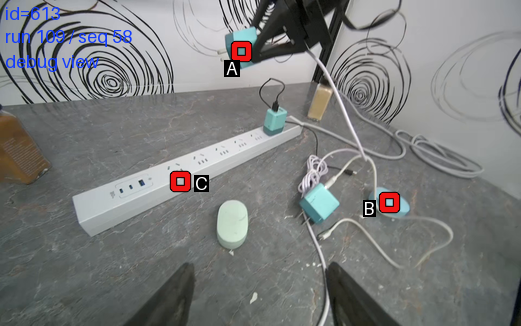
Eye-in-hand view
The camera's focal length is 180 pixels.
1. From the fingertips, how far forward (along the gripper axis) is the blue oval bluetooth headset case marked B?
18.8 cm.
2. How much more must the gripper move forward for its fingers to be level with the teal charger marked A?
24.0 cm.
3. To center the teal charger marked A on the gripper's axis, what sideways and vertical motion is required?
2.5 cm to the left, 10.6 cm up.
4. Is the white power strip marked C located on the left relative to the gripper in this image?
Yes.
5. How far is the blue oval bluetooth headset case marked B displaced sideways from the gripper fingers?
22.3 cm to the right.
